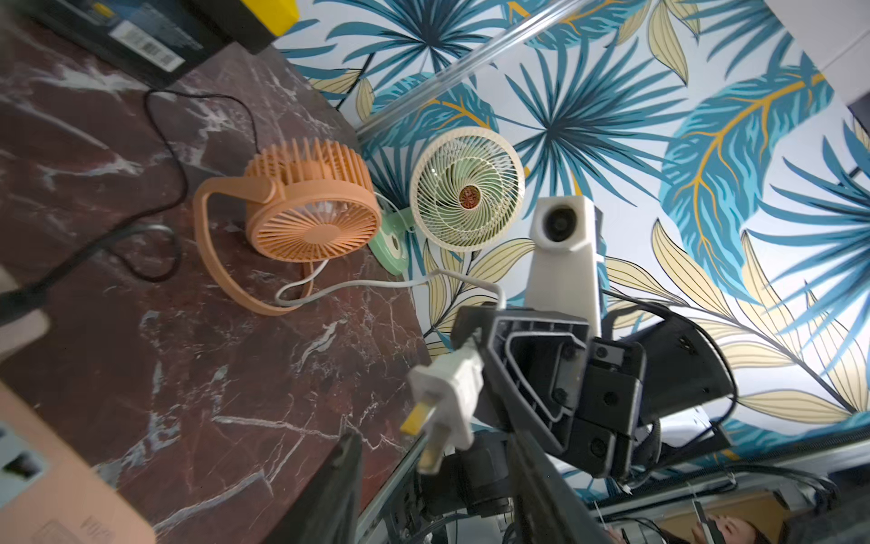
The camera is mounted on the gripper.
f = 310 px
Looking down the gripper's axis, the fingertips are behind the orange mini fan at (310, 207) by 21 centimeters.
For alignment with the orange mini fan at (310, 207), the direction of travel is left.
